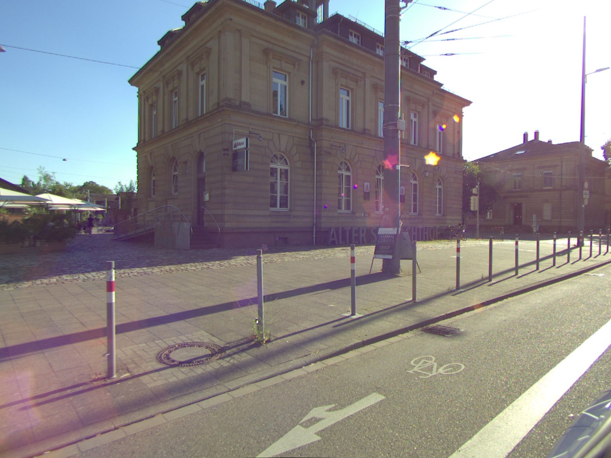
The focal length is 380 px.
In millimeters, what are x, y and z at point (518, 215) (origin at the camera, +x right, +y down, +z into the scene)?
(29505, -1879, 53825)

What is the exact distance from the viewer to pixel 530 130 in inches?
2197

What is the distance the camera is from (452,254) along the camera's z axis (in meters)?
15.6

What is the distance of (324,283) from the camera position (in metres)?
8.66

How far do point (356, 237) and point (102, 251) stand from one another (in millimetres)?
12445

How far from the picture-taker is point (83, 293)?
7.20 metres

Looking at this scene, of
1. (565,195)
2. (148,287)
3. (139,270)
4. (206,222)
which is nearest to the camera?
(148,287)

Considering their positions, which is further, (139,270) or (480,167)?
(480,167)

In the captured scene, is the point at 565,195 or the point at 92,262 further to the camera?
the point at 565,195

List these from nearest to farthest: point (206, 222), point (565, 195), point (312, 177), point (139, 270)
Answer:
point (139, 270) < point (206, 222) < point (312, 177) < point (565, 195)

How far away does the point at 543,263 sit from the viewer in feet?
43.9

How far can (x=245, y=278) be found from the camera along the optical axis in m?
9.08

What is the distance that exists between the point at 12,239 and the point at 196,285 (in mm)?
13155

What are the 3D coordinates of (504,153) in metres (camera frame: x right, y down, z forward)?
(27.97, -10.31, 54.65)

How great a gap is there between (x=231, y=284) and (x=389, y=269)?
4.25 meters

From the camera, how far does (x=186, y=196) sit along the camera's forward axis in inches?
749

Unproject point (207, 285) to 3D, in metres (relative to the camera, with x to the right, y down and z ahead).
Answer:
(-2.16, 1.18, 8.23)

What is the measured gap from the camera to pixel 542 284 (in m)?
9.51

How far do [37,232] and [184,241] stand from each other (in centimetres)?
709

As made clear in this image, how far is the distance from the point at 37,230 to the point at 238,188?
9060 millimetres

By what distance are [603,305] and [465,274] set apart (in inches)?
134

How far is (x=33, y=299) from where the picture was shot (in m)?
6.63

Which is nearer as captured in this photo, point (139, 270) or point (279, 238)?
point (139, 270)
